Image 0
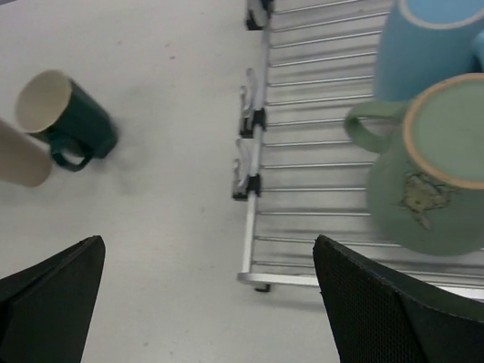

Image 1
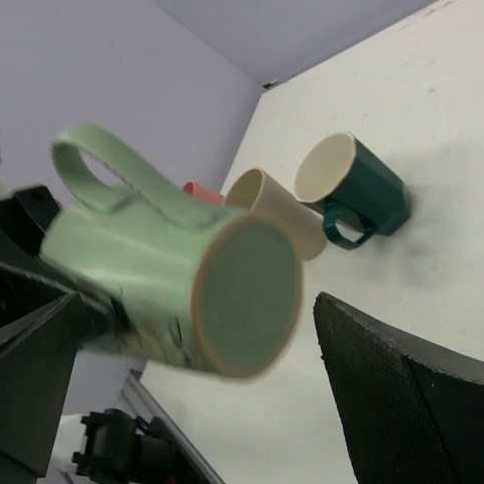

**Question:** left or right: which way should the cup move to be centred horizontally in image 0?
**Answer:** Right.

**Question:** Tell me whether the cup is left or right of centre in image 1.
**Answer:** Right.

